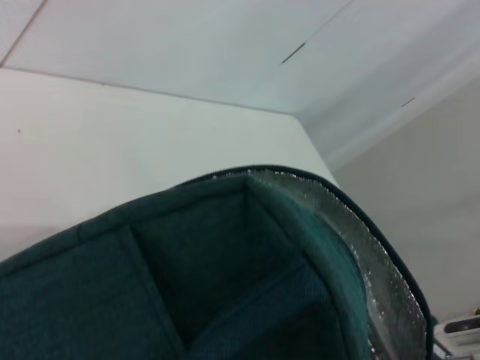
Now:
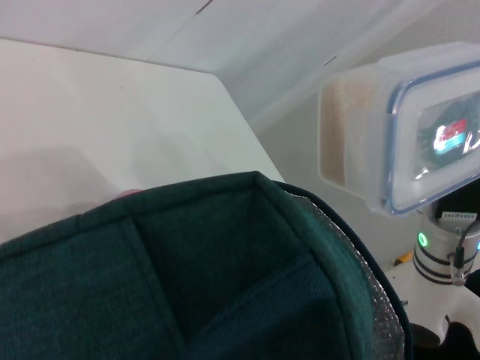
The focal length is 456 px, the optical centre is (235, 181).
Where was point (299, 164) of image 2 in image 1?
[375, 204]
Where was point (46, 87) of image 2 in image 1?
[156, 126]
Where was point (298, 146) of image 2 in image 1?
[374, 186]
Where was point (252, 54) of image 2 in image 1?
[331, 97]
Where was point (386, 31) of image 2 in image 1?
[467, 74]
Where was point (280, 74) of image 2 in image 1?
[358, 115]
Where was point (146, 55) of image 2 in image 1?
[236, 98]
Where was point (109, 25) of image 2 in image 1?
[208, 75]
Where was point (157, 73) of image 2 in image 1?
[244, 115]
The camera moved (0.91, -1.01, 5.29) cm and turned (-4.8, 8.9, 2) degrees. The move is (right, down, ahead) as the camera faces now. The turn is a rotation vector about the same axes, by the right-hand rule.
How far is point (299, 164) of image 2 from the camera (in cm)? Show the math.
Match in image 1: (375, 204)
Lens distortion: small
Without the rotation = (375, 204) rotated by (4.8, -8.9, -2) degrees = (300, 162)
Parallax in y = 162 − 164 = -2 px, too small to triangulate
Depth ≈ 152.8 cm
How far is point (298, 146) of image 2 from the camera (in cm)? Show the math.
Match in image 1: (374, 186)
Lens distortion: small
Without the rotation = (374, 186) rotated by (4.8, -8.9, -2) degrees = (299, 145)
Parallax in x = 299 − 298 = 1 px, too small to triangulate
Depth ≈ 151.4 cm
